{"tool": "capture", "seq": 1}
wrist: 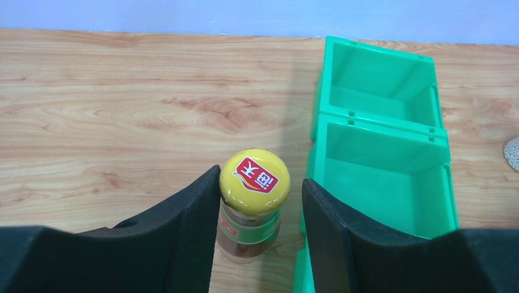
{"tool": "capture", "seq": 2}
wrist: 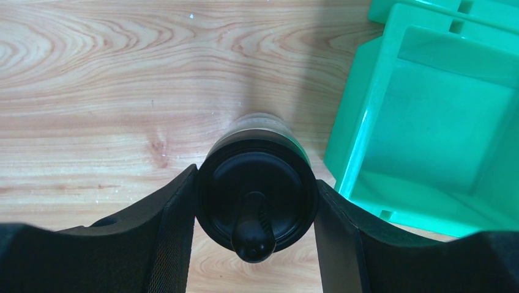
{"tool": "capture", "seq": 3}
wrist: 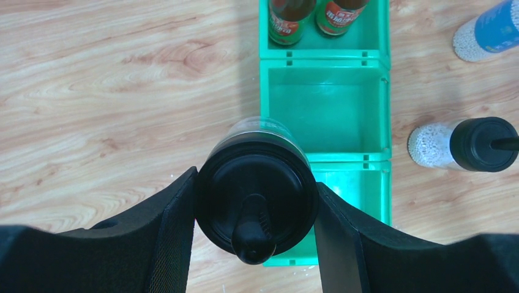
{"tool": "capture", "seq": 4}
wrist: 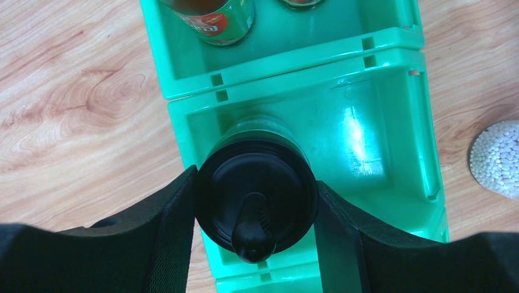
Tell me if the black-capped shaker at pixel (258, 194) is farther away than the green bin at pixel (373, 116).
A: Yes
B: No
B: No
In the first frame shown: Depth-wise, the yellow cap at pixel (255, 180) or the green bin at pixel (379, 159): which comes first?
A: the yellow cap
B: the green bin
A: the yellow cap
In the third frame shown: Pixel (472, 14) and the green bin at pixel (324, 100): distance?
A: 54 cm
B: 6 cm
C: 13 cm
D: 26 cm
D: 26 cm
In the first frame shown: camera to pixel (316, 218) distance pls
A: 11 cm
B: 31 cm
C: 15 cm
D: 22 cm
A: 11 cm
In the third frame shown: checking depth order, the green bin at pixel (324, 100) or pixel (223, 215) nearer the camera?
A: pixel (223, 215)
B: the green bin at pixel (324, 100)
A: pixel (223, 215)
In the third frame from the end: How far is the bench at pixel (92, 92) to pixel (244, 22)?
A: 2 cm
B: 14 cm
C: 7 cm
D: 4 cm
B: 14 cm
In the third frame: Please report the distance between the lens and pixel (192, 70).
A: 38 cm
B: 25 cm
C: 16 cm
A: 38 cm
